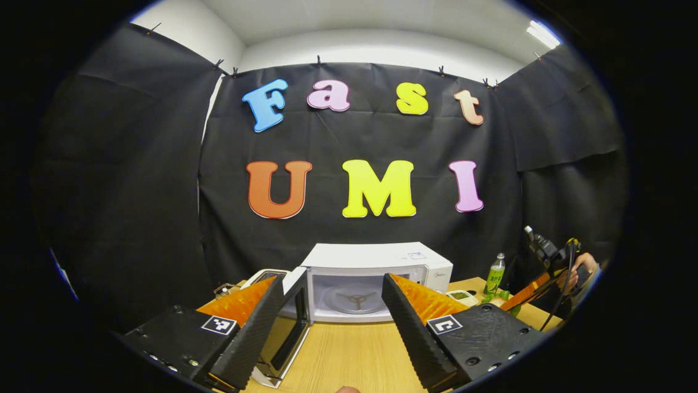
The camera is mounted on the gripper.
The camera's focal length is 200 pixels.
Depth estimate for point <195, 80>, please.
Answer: 23.6 inches
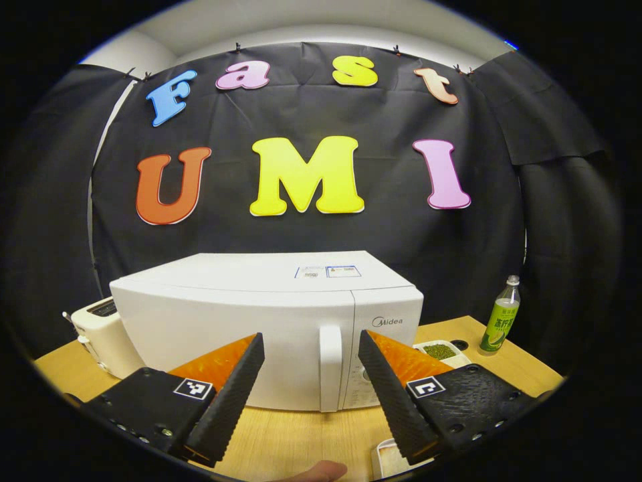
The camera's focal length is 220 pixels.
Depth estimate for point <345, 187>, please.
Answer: 24.0 inches
